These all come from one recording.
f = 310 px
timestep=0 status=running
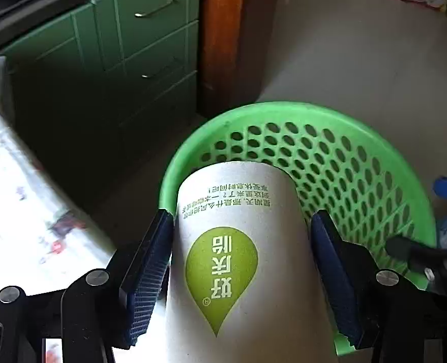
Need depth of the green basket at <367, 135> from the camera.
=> Close to 33 cm.
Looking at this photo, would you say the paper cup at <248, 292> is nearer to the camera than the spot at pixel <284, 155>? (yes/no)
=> Yes
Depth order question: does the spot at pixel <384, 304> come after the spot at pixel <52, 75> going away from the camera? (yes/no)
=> No
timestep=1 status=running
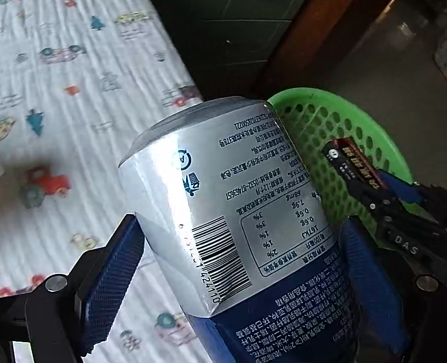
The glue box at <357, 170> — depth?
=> The depth is 28 cm.
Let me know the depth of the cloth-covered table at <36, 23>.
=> I'd estimate 29 cm.
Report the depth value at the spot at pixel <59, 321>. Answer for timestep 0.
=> The camera is 7 cm from the spot at pixel <59, 321>.
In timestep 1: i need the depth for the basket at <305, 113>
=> The depth is 45 cm.
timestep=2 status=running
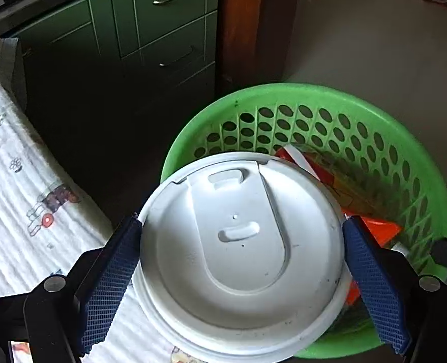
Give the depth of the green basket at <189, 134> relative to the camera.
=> 28 cm or so.
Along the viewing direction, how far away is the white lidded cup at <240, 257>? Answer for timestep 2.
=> Roughly 11 cm from the viewpoint.
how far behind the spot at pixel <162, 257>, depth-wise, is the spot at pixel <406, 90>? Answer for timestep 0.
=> 152 cm behind.
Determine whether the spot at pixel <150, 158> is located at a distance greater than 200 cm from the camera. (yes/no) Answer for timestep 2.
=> No
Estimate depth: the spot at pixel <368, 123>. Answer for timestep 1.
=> Approximately 44 cm.
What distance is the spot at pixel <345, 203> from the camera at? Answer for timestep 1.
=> I'd estimate 52 cm.
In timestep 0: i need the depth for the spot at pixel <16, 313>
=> Roughly 6 cm from the viewpoint.
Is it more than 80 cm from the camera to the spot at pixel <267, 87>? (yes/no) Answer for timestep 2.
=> No
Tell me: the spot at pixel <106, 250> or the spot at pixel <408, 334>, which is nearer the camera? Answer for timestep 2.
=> The spot at pixel <408, 334> is the nearer one.
